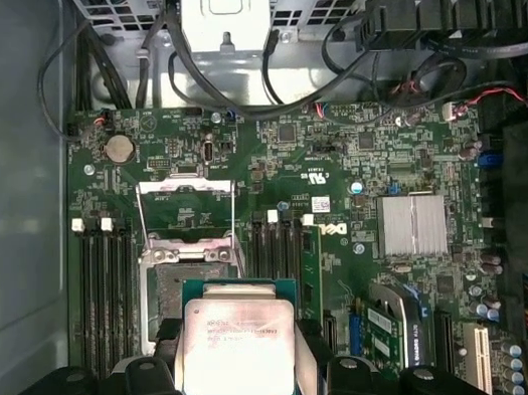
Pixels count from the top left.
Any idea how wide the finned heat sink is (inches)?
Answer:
1.8 in
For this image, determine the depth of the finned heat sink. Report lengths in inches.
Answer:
11.0 in
